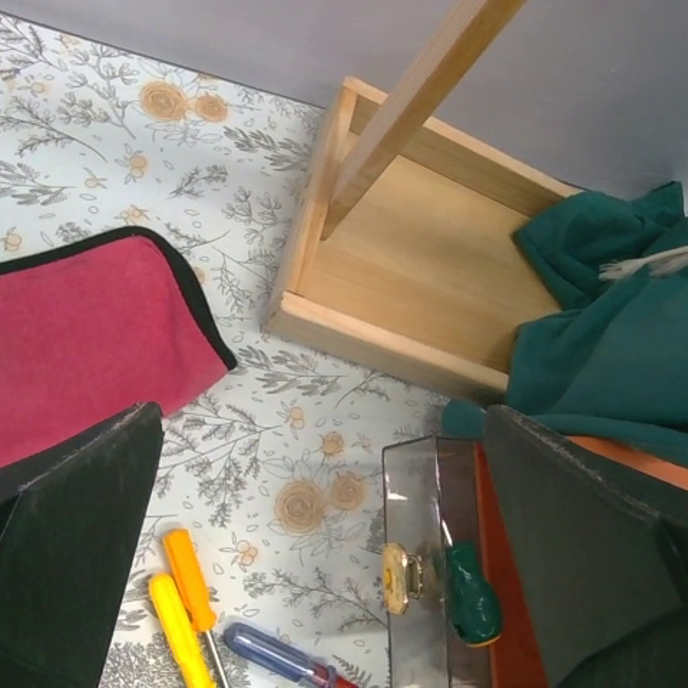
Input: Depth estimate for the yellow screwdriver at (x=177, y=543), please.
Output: 0.374 metres
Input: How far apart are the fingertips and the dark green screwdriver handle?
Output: 0.251 metres
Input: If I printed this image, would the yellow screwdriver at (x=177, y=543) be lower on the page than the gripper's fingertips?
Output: yes
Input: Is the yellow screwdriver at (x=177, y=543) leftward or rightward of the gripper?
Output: left
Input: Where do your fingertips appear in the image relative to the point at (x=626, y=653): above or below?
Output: above
